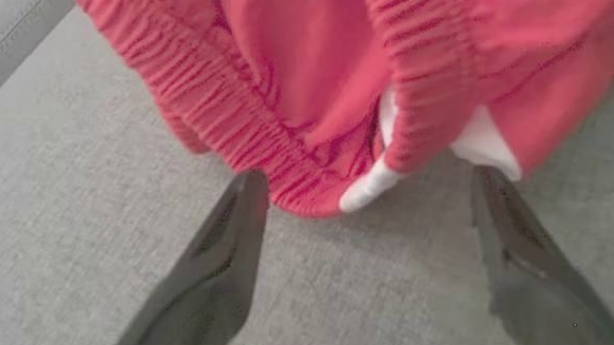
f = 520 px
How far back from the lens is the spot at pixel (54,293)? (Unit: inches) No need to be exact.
7

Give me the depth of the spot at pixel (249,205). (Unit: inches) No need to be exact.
4

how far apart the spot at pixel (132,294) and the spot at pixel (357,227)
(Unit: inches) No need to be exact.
3

